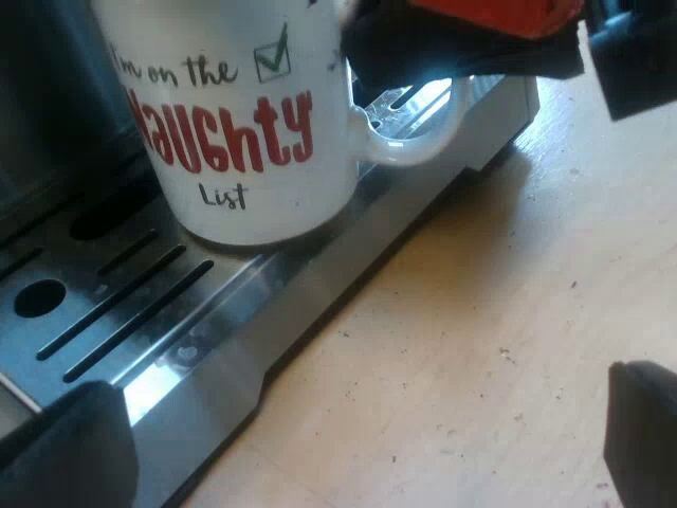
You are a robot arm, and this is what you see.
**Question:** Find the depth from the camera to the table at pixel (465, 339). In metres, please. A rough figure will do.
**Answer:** 0.28

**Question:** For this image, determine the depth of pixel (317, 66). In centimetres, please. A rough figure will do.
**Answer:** 20

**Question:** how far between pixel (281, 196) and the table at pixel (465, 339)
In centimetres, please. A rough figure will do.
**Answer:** 11

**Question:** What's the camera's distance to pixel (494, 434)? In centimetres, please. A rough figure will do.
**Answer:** 25

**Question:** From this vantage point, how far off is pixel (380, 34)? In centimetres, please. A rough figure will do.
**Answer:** 21

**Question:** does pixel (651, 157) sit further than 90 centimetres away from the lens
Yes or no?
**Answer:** no

